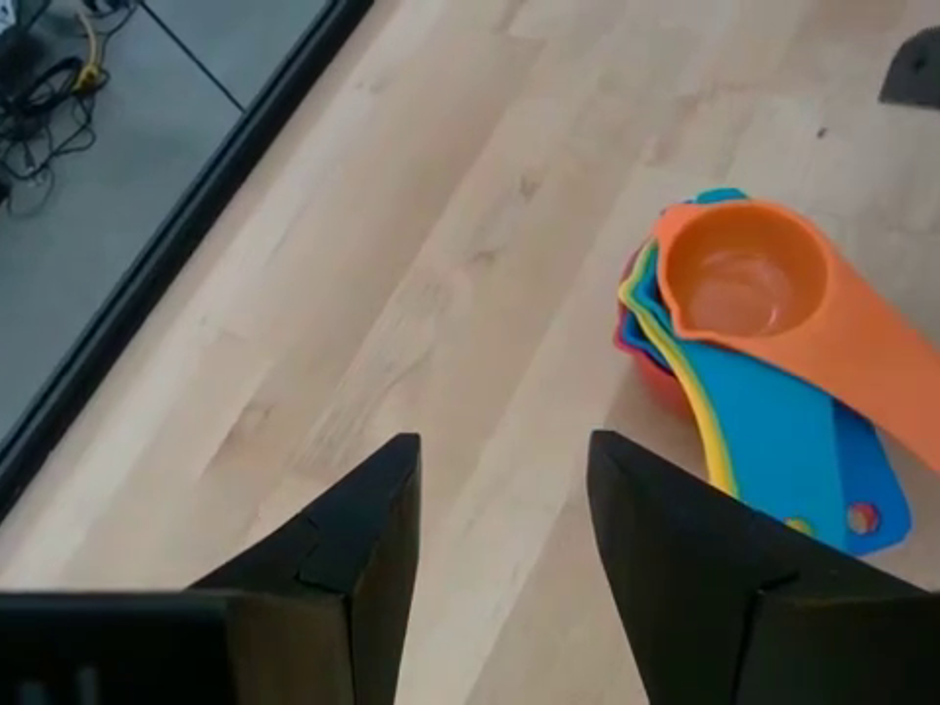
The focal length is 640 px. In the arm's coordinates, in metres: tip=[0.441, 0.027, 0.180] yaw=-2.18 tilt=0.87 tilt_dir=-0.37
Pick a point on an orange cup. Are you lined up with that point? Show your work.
Orange cup: at (766, 294)
Spot straight below the gripper: (596, 602)
Offset right in the picture ≈ 0.080 m
Offset up in the picture ≈ 0.101 m
Picture right, in the arm's axes = (cos(yaw), sin(yaw)) = (cos(-2.18), sin(-2.18)) = (-0.572, -0.820)
Picture up, in the arm's axes = (-sin(yaw), cos(yaw)) = (0.820, -0.572)
Move = offset right × picture right + offset up × picture up = 0.080 × (-0.572, -0.820) + 0.101 × (0.820, -0.572) = (0.037, -0.123) m
Goal = tip + move = (0.441, 0.027) + (0.037, -0.123) = (0.478, -0.096) m
Length of the move = √(0.037² + (-0.123)²) = 0.128 m
Lined up (within 0.02 m)? 0.128 ≥ 0.02, so no
